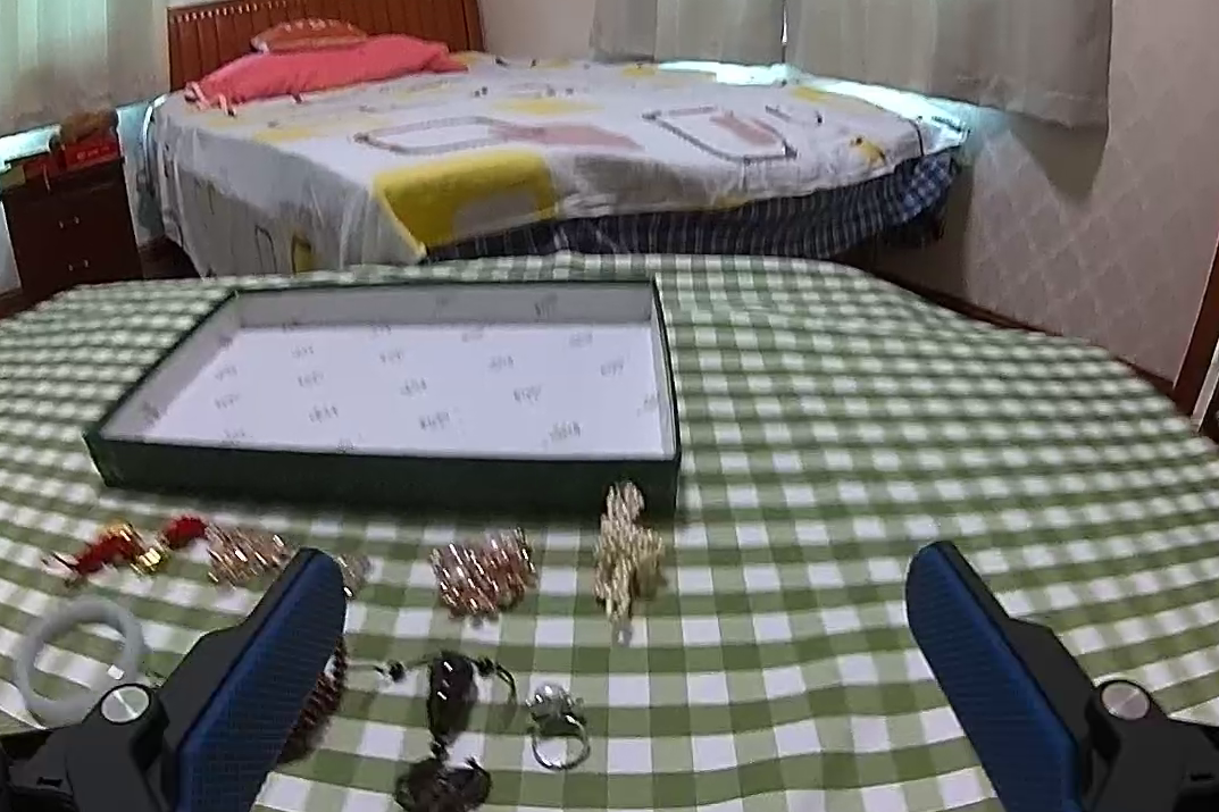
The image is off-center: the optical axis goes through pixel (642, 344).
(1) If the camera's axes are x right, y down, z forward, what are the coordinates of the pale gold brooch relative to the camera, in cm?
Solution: (0.2, 8.1, 27.6)
